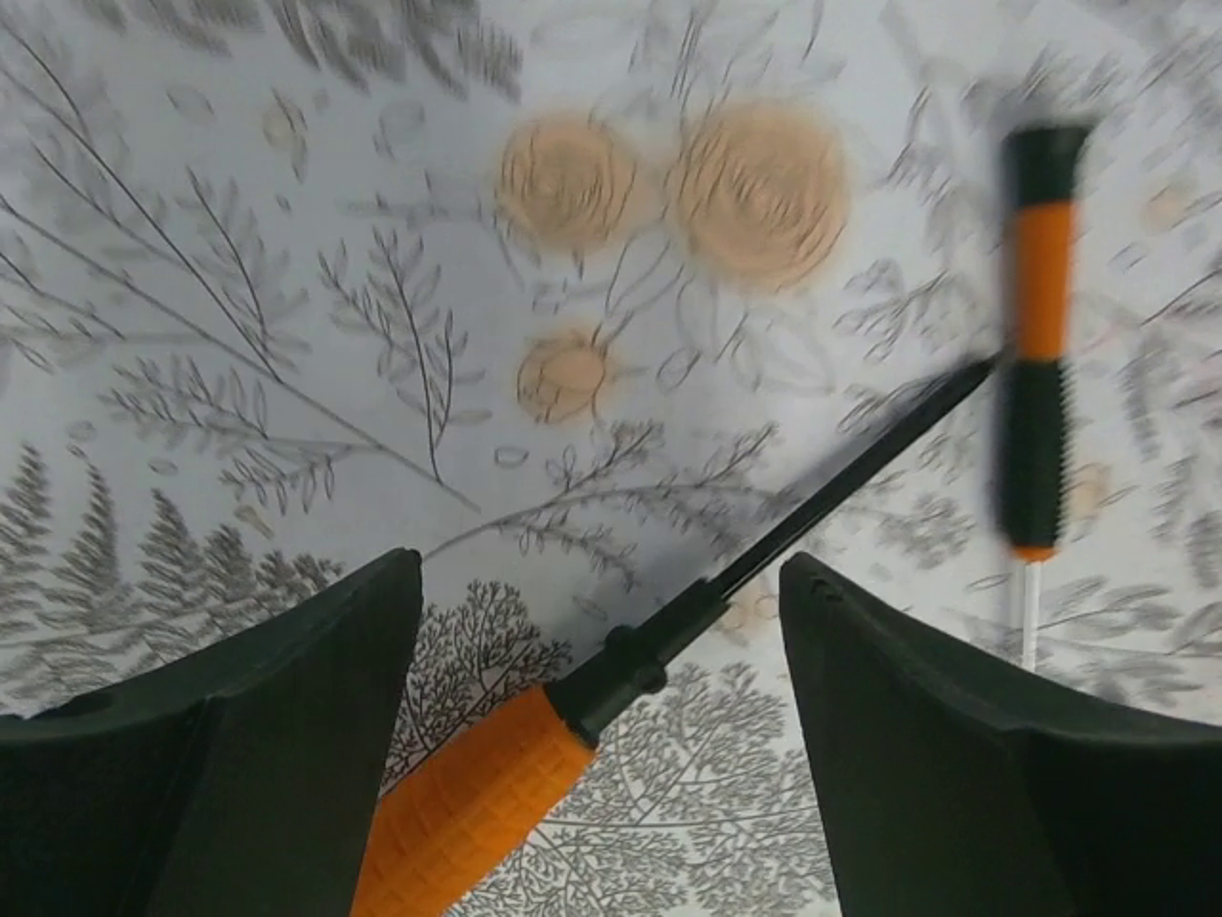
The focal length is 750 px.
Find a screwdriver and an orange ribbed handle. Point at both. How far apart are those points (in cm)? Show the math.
Screwdriver: pixel (1045, 151), depth ≈ 15.1 cm
Orange ribbed handle: pixel (443, 830), depth ≈ 14.6 cm
Gap in the image plane ≈ 18.3 cm
Depth gap = 15.1 - 14.6 = 0.5 cm
Distance = √(gap in the image plane² + depth gap²) = √(18.3² + 0.5²) = 18.3 cm
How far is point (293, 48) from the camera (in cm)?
14.1
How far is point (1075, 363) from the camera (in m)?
0.172
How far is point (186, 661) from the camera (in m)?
0.088
